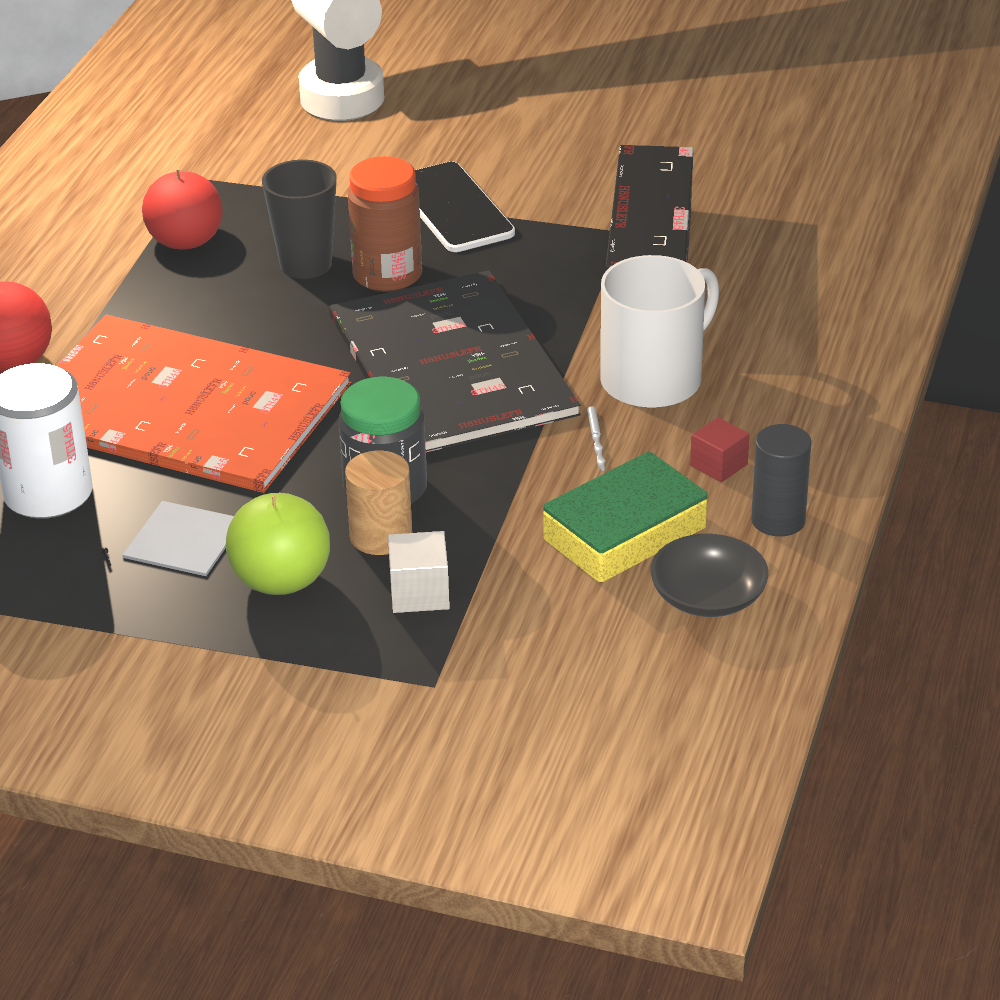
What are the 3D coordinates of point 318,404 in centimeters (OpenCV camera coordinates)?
(-15.7, -8.2, 216.7)

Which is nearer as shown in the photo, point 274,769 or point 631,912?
point 631,912

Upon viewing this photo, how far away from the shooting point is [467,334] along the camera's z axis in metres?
2.25

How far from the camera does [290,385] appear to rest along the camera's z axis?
219.0cm

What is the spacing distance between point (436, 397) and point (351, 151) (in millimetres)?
449

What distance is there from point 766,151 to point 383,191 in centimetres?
45.8

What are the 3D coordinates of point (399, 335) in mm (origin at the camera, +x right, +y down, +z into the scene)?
(-90, -147, 2247)

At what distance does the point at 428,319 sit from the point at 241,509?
37.1 cm

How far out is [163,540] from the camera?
80.24 inches

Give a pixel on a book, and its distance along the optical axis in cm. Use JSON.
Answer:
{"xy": [197, 401], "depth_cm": 217.4}

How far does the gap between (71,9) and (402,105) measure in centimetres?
195.7

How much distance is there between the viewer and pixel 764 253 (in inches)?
93.07

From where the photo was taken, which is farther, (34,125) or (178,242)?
(34,125)

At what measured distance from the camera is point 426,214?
2412 mm

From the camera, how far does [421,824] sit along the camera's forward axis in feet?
5.87

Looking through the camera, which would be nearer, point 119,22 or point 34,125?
point 34,125

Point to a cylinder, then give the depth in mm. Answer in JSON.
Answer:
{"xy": [781, 480], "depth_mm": 1998}

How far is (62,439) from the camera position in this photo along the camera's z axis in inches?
79.70

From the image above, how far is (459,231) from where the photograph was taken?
2387 millimetres
